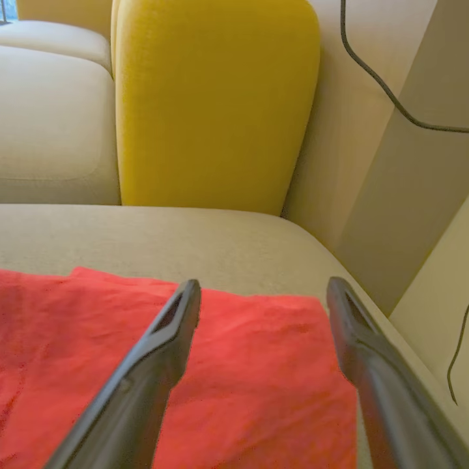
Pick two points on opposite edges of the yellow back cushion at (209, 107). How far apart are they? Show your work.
Real span ~ 30.3 cm
Edge pixels: (116, 107), (311, 107)
Span in the image = 311 - 116 = 195 px
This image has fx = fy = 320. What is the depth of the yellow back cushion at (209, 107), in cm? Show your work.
Depth = focal length * real span / span in the image = 320 * 30.3 / 195 = 49.7 cm
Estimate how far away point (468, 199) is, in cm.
50.2
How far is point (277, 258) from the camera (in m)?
0.410
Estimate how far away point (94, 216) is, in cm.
39.7
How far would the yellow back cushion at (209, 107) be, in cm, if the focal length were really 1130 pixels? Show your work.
Depth = focal length * real span / span in the image = 1130 * 30.3 / 195 = 175.6 cm
